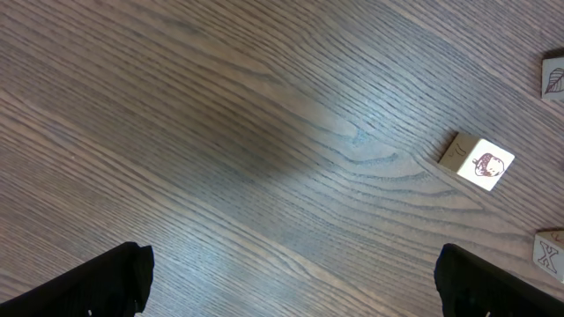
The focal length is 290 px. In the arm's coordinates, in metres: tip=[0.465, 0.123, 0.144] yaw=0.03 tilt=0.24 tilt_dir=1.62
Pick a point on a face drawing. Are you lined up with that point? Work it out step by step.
Face drawing: pixel (490, 167)
Where the gripper would land: (283, 162)
Gap right in the image ≈ 0.151 m
Gap up in the image ≈ 0.004 m
Image right, in the arm's axes = (cos(yaw), sin(yaw)) = (cos(0.03), sin(0.03)) = (1.000, 0.030)
Image up, in the arm's axes = (-sin(yaw), cos(yaw)) = (-0.030, 1.000)
Move = gap right × image right + gap up × image up = 0.151 × (1.000, 0.030) + 0.004 × (-0.030, 1.000) = (0.151, 0.009) m
New position = tip + move = (0.465, 0.123) + (0.151, 0.009) = (0.616, 0.132) m
Length of the move = √(0.151² + 0.009²) = 0.151 m
Lined up (within 0.02 m)? 0.151 ≥ 0.02, so no
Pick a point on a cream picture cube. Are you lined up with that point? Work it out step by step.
Cream picture cube: pixel (549, 76)
Where the gripper would land: (283, 162)
Gap right in the image ≈ 0.199 m
Gap up in the image ≈ 0.071 m
Image right, in the arm's axes = (cos(yaw), sin(yaw)) = (cos(0.03), sin(0.03)) = (1.000, 0.030)
Image up, in the arm's axes = (-sin(yaw), cos(yaw)) = (-0.030, 1.000)
Move = gap right × image right + gap up × image up = 0.199 × (1.000, 0.030) + 0.071 × (-0.030, 1.000) = (0.197, 0.077) m
New position = tip + move = (0.465, 0.123) + (0.197, 0.077) = (0.662, 0.200) m
Length of the move = √(0.197² + 0.077²) = 0.212 m
Lined up (within 0.02 m)? 0.212 ≥ 0.02, so no
